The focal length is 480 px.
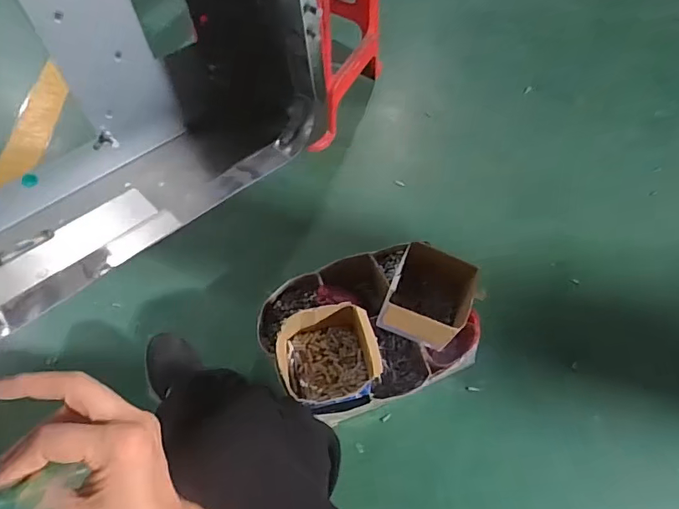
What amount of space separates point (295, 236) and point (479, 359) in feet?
3.728

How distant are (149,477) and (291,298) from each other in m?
0.663

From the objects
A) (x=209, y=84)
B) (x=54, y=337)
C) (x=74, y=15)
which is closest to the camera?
(x=74, y=15)

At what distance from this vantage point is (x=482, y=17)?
147.7 centimetres

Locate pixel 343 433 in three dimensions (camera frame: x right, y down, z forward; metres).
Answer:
(0.008, 0.344, 0.917)

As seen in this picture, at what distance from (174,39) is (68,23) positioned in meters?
0.081

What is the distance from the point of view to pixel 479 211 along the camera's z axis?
4.814 ft

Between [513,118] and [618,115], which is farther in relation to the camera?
[513,118]

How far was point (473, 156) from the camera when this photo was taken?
58.58 inches

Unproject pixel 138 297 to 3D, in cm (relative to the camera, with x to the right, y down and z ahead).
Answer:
(-42.3, 9.1, 100.2)

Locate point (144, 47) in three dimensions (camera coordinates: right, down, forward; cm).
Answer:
(-15.9, -16.9, 38.9)

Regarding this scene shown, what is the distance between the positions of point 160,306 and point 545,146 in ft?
3.488

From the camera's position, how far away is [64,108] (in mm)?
376

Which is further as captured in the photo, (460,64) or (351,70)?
(460,64)

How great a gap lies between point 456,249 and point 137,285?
100.1 centimetres

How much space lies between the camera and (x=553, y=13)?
1293mm

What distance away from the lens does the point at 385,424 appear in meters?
0.919

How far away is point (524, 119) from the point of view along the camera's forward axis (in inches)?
53.21

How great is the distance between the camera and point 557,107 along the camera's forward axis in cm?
125.7

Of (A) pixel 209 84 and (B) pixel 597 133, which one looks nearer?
(A) pixel 209 84

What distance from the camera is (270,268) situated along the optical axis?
3.835ft

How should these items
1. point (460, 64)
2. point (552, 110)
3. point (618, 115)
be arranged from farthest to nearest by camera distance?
1. point (460, 64)
2. point (552, 110)
3. point (618, 115)

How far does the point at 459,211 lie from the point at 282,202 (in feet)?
2.029
